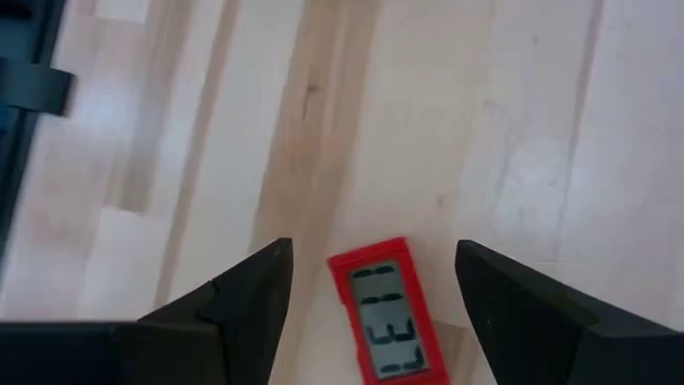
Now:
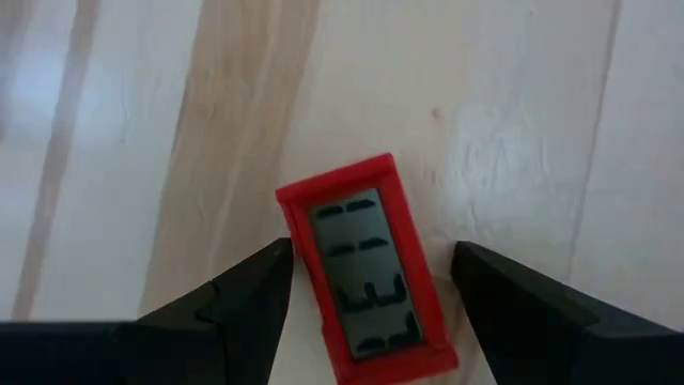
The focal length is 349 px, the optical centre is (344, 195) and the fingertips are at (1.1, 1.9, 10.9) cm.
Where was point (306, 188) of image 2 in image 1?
[347, 258]
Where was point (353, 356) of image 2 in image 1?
[378, 376]
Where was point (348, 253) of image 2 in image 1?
[375, 303]
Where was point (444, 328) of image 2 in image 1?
[442, 359]
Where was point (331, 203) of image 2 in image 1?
[364, 269]
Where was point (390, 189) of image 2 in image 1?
[404, 260]
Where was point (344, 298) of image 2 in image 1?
[372, 335]
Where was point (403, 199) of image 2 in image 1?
[412, 267]
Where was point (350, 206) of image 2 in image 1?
[376, 271]
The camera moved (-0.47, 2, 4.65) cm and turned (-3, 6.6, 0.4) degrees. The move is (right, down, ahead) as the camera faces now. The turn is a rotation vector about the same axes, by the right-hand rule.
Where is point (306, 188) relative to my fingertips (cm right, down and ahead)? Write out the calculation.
In image 1: (347, 258)
Lens distortion: small
Corrected for the turn = (347, 258) rotated by (3, -6.6, -0.4) degrees = (307, 240)
Disparity in y = 240 − 188 = 52 px
Pixels from centre = 240 − 195 = 45 px
Depth = (focal length × move down − pixels from centre × move ahead) / disparity = (349 × 2 − 45 × 4.65) / 52 = (698 − 209.25) / 52 = 488.75 / 52 = 9.4 cm
Right of the camera = (x − centre x) × depth / focal length = (306 − 344) × 9.4 / 349 = -1.0 cm
Down from the camera = (y − centre y) × depth / focal length = (188 − 195) × 9.4 / 349 = -0.2 cm
Offset = (right, down, depth) − fingertips = (-1.0, -0.2, 9.4) − (1.1, 1.9, 10.9) = (-2.1, -2.1, -1.5) cm
Between the fingers? no
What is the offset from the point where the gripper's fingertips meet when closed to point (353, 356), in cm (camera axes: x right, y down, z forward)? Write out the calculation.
In image 1: (378, 376)
Lens distortion: small
Corrected for the turn = (378, 376) rotated by (3, -6.6, -0.4) degrees = (338, 353)
Disparity in x = 338 − 353 = -15 px
Pixels from centre = 338 − 344 = -6 px
Depth = (focal length × move right − pixels from centre × move ahead) / disparity = (349 × (-0.47) − (-6) × 4.65) / (-15) = (-164.03 − (-27.9)) / (-15) = -136.13 / (-15) = 9.1 cm
Right of the camera = (x − centre x) × depth / focal length = (353 − 344) × 9.1 / 349 = 0.2 cm
Down from the camera = (y − centre y) × depth / focal length = (356 − 195) × 9.1 / 349 = 4.2 cm
Offset = (right, down, depth) − fingertips = (0.2, 4.2, 9.1) − (1.1, 1.9, 10.9) = (-0.9, 2.3, -1.8) cm
Between the fingers? maybe
